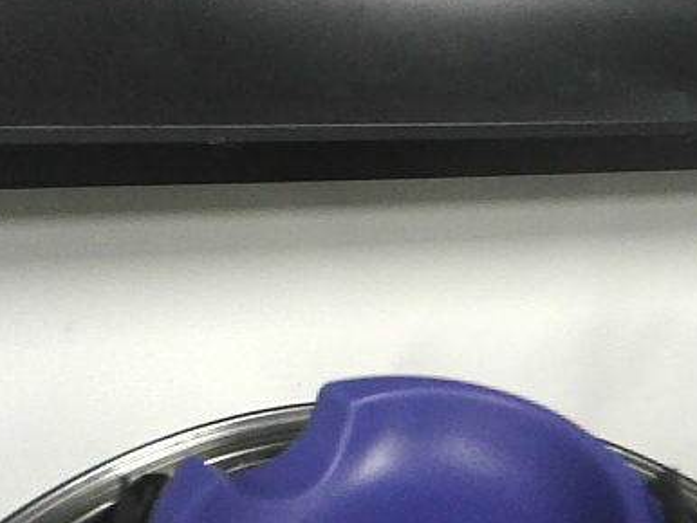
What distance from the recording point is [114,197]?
1.278ft

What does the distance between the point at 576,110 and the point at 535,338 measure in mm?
134

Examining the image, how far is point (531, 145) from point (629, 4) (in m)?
0.096

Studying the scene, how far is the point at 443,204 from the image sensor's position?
0.431 metres

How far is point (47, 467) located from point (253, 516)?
0.337m

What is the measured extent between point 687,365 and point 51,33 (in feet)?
1.200

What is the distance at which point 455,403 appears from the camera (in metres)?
0.117

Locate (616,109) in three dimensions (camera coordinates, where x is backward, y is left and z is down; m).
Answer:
(-0.385, -0.117, -0.067)

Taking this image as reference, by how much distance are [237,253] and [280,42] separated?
102 millimetres

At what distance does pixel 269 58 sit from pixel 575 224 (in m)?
0.189

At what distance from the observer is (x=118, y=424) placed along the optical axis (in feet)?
1.358

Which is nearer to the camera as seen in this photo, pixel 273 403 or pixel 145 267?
pixel 145 267

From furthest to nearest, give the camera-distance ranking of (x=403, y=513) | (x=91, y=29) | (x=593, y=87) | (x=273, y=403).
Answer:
(x=273, y=403)
(x=593, y=87)
(x=91, y=29)
(x=403, y=513)

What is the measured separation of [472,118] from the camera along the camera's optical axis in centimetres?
36.3

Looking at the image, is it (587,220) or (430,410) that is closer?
(430,410)

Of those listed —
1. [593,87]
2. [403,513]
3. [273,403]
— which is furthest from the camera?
[273,403]

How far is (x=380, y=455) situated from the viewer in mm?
113

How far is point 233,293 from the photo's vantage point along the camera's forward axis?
0.413 m

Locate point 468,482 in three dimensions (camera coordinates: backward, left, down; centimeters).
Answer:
(-11.2, -1.5, 2.8)

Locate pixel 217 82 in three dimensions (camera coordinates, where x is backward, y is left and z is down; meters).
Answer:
(-0.342, 0.049, -0.068)

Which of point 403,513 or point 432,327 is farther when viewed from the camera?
point 432,327

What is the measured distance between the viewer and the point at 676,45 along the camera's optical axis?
0.403 m

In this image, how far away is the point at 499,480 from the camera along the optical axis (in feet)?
0.366
